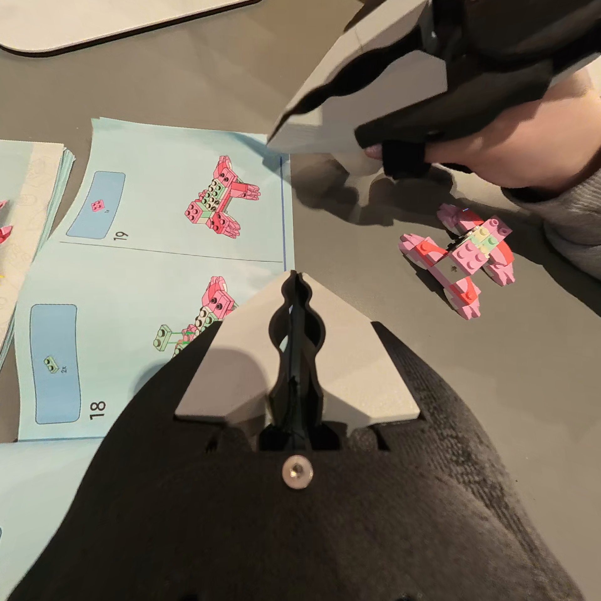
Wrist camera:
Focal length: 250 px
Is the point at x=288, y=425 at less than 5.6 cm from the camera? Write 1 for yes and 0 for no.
0
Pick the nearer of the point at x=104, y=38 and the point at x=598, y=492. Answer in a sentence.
Comparing the point at x=104, y=38 with the point at x=598, y=492, the nearer to the camera is the point at x=598, y=492.
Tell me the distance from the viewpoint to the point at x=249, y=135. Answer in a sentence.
The point at x=249, y=135 has a depth from the camera of 18.3 cm.
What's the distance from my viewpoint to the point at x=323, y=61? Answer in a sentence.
The z-distance from the camera to the point at x=323, y=61 is 13.6 cm.
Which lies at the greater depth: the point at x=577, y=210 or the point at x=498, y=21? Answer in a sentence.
In terms of distance to the camera, between the point at x=577, y=210 and the point at x=498, y=21 the larger belongs to the point at x=577, y=210.
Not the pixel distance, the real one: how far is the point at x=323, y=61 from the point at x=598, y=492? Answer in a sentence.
distance from the point at x=323, y=61 to the point at x=598, y=492 is roughly 28.5 cm
